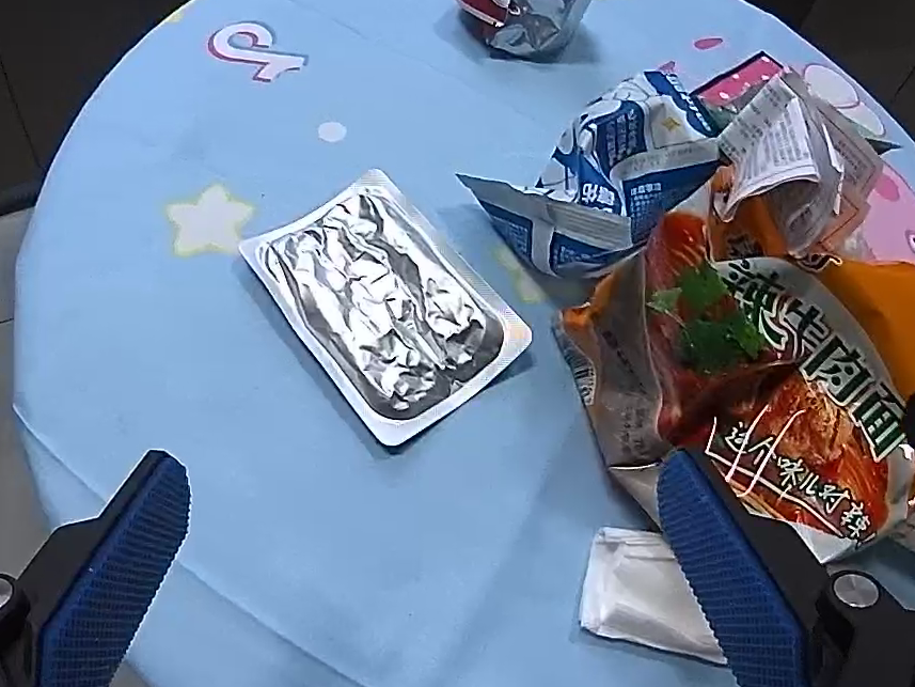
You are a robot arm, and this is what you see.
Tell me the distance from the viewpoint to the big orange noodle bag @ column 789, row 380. Approx. 7.7 inches.
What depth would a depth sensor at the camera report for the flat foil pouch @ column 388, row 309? Approx. 9.3 inches.
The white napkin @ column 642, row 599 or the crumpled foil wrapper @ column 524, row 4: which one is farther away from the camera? The crumpled foil wrapper.
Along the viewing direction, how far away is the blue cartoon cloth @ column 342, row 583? Approx. 7.4 inches.
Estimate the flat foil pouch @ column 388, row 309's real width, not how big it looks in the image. Approx. 2.7 inches.
